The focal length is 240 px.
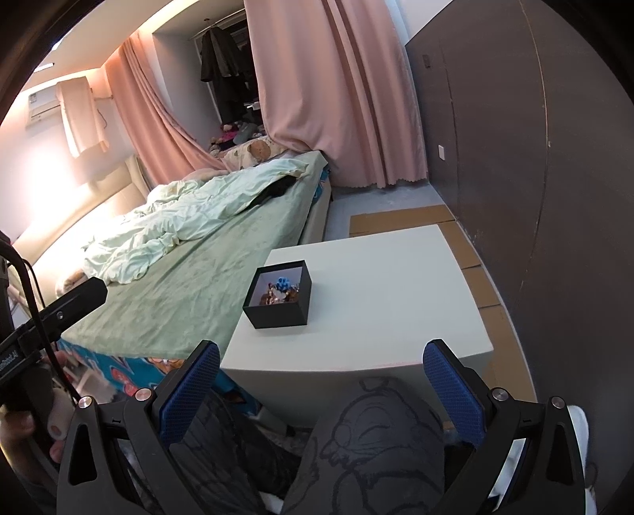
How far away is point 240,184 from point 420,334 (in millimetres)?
1237

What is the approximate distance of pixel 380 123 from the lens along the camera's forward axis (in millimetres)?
1484

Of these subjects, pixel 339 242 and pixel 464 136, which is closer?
pixel 339 242

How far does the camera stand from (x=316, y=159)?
4.895 ft

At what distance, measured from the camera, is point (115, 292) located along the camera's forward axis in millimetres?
784

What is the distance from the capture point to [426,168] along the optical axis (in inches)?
66.73

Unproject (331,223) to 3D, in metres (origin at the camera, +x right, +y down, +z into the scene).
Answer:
(0.078, -0.342, 1.661)

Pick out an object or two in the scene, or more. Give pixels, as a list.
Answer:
- air conditioner (40, 105)

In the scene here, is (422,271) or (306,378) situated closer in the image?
(306,378)

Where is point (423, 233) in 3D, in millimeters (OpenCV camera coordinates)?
(242, -91, 533)

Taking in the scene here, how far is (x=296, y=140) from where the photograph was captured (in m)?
1.651

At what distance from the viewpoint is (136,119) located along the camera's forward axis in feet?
5.020

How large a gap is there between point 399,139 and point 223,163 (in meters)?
1.491

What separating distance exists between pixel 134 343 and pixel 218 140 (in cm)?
243.6

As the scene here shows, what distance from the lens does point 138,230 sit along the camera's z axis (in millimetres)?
1090

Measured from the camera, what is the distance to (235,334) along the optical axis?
443mm

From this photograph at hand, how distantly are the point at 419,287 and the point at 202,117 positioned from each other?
2779 mm

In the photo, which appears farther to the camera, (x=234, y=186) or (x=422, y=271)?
(x=234, y=186)
